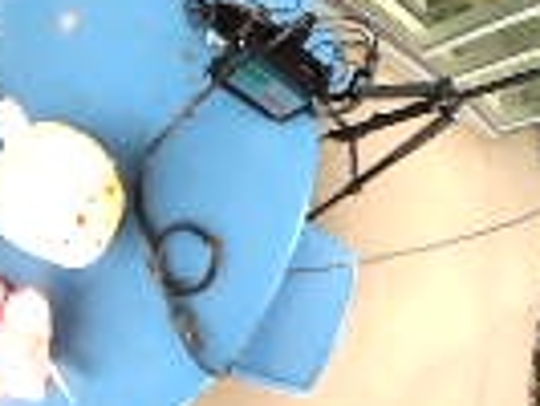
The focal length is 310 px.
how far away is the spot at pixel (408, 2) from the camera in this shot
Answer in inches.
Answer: 59.1 in.
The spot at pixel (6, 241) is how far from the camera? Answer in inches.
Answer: 9.8 in.
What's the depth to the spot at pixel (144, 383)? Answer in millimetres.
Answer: 302 mm.
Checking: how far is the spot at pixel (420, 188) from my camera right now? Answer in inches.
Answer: 77.0 in.
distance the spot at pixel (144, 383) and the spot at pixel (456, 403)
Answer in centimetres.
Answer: 243.2 cm.
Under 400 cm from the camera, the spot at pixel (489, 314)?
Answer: Yes.
